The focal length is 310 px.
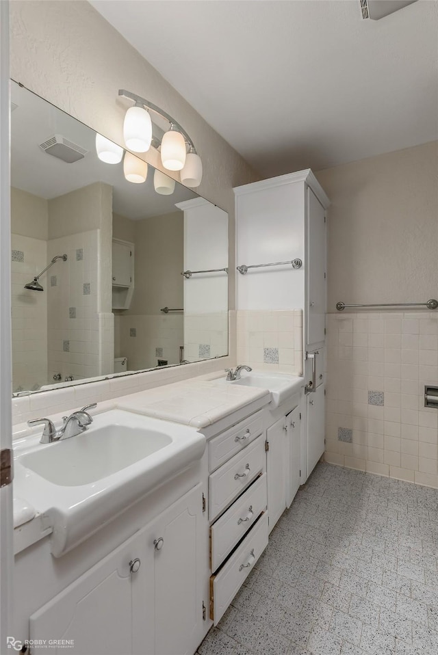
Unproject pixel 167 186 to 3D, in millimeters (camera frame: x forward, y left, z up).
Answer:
(1721, 291, 791)

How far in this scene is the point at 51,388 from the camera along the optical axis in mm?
1157

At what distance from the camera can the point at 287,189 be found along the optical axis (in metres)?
2.15

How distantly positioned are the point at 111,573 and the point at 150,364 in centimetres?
98

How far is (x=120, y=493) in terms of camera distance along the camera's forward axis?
2.29ft

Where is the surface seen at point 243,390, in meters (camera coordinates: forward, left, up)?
(1.56, -0.12, -0.32)

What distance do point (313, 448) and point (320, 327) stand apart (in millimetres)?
934

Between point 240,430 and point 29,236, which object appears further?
point 240,430

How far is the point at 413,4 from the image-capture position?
1300mm

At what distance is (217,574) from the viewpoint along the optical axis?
1.15 metres

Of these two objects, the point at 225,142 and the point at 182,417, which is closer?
the point at 182,417

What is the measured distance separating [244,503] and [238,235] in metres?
1.82

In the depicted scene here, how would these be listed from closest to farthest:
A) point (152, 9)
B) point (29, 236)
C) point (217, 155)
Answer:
point (29, 236)
point (152, 9)
point (217, 155)

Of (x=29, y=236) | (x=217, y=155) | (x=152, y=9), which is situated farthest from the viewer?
(x=217, y=155)

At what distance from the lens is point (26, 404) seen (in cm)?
106

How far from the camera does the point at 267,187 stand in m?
2.23

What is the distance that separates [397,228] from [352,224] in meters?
0.34

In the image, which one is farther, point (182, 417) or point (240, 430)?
point (240, 430)

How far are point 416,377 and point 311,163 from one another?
6.35ft

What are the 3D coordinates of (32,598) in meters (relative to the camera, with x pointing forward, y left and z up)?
(0.58, 0.36, -0.52)

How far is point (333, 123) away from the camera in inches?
81.9

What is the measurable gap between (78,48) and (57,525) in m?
1.65

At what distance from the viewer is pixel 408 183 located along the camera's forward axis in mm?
2352
